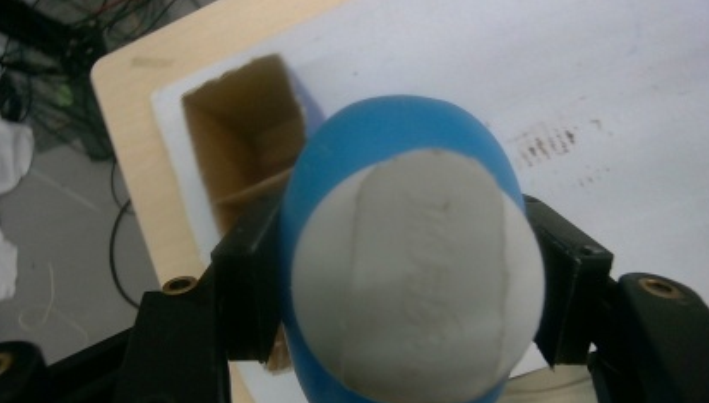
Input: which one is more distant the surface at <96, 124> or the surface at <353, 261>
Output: the surface at <96, 124>
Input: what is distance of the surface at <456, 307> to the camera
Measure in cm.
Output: ~6.1 centimetres
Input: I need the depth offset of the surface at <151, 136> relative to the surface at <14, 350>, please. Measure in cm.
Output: ~45.6 centimetres
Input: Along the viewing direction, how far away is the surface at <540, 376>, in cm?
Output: ~49.9 centimetres
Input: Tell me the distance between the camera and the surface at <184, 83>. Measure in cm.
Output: ~50.9 centimetres
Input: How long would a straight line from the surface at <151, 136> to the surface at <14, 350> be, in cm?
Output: ~52.2 centimetres
